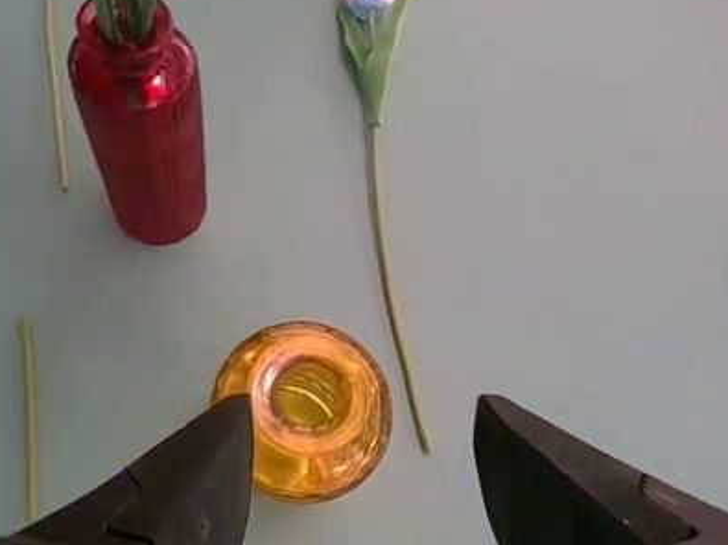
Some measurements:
(1) Should a planner that only sees the right half of the picture be able to grasp the red vase at column 133, row 80?
Solution: no
(2) To tow the red vase at column 133, row 80 over to the yellow vase at column 310, row 376, which way should the robot drag it, right or left?
Solution: right
